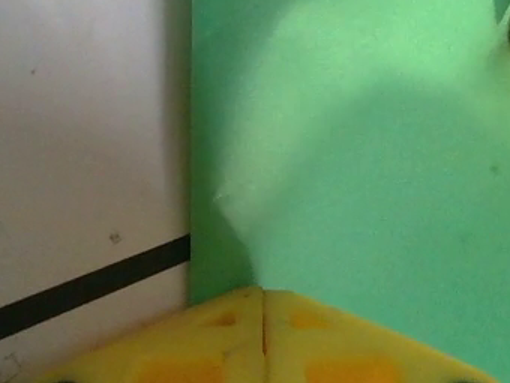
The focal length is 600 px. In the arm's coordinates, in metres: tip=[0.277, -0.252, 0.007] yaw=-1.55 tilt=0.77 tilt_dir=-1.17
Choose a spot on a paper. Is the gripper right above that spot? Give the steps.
Paper: at (371, 41)
Spot straight below the gripper: (255, 320)
Gap right in the picture ≈ 0.025 m
Gap up in the picture ≈ 0.042 m
Picture right, in the arm's axes = (cos(yaw), sin(yaw)) = (cos(-1.55), sin(-1.55)) = (0.021, -1.000)
Picture up, in the arm's axes = (-sin(yaw), cos(yaw)) = (1.000, 0.021)
Move = gap right × picture right + gap up × picture up = 0.025 × (0.021, -1.000) + 0.042 × (1.000, 0.021) = (0.043, -0.024) m
Target = tip + move = (0.277, -0.252) + (0.043, -0.024) = (0.320, -0.276) m
Distance to move = √(0.043² + (-0.024)²) = 0.049 m
Lined up (within 0.02 m)? 0.049 ≥ 0.02, so no
